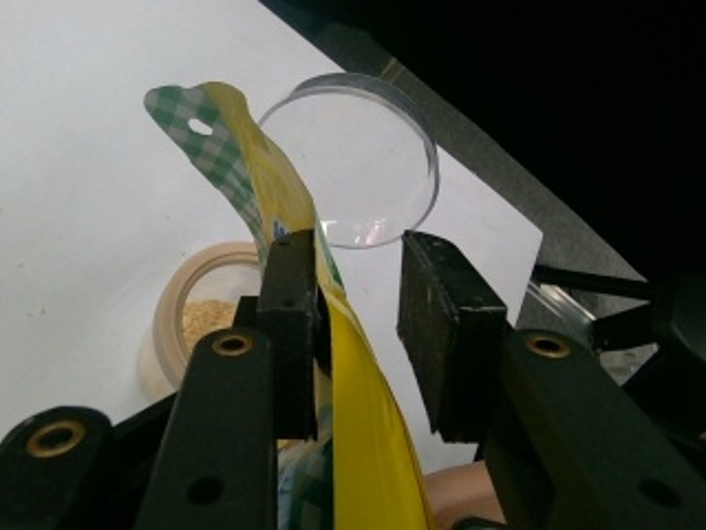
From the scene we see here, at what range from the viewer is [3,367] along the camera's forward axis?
0.232m

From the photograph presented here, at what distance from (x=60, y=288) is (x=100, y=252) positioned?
0.031 m

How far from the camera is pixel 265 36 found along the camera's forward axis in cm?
40.8

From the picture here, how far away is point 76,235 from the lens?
0.896 ft

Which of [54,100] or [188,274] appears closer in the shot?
[188,274]

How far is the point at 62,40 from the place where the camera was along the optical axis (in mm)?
315

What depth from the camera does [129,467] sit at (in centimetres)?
6.6

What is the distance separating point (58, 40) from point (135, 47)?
52 mm

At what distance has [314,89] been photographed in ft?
0.558

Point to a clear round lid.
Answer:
(362, 166)

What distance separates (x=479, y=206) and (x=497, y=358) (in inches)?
15.35

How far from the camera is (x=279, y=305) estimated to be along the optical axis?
7.9cm

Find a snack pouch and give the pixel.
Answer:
[279, 184]

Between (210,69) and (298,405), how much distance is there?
1.154 ft

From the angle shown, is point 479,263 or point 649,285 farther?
point 649,285

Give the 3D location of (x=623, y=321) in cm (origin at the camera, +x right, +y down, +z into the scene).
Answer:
(75.8, 15.9, 141.7)

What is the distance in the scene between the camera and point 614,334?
1.435m

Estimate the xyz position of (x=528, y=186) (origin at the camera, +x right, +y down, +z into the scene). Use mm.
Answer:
(518, -234, 1474)

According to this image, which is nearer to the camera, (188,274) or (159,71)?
(188,274)
